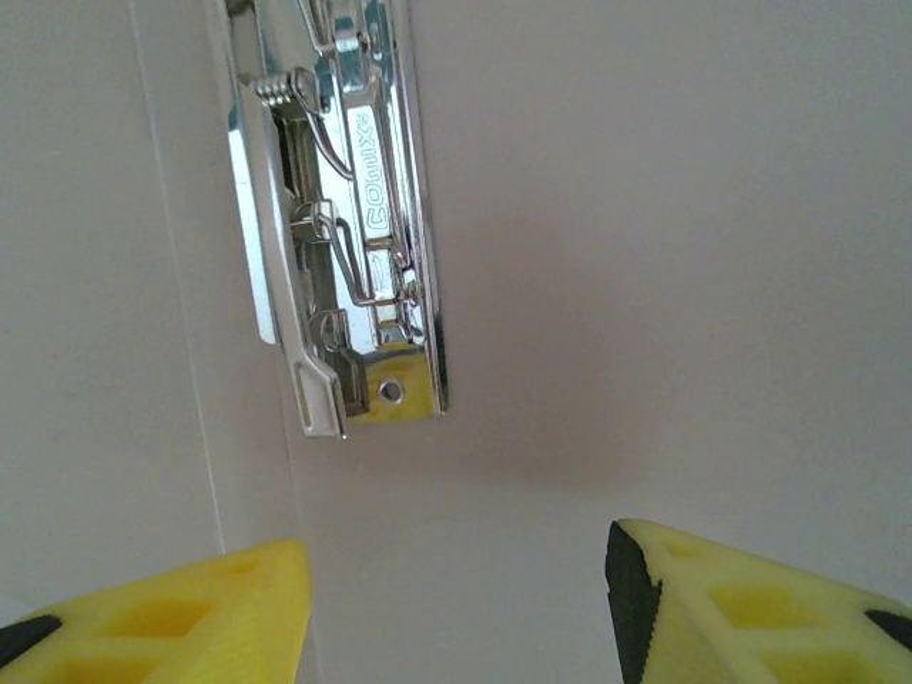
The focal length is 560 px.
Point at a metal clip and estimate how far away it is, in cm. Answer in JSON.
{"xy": [318, 71], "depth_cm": 11.1}
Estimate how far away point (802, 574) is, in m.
0.07
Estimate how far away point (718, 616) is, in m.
0.06
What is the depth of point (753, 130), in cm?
10.9
